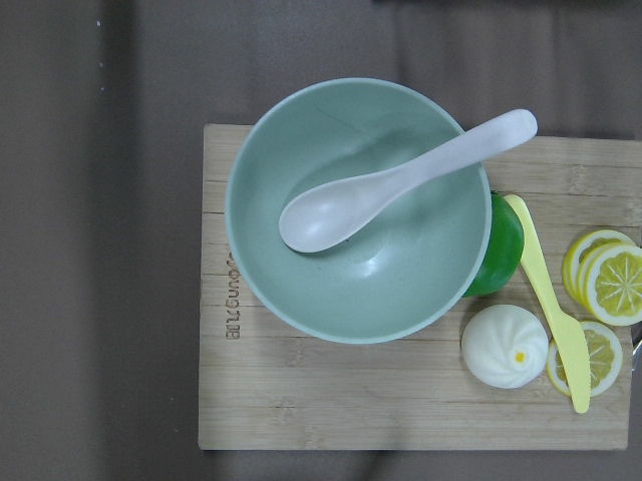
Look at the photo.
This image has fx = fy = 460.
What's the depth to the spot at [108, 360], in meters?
approximately 0.345 meters
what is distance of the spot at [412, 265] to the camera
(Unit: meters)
approximately 0.272 meters
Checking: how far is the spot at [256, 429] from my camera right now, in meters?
approximately 0.341 meters
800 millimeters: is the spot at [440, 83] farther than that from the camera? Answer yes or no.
no
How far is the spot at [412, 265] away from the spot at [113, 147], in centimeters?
approximately 23.2 centimeters
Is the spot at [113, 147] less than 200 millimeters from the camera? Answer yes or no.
no
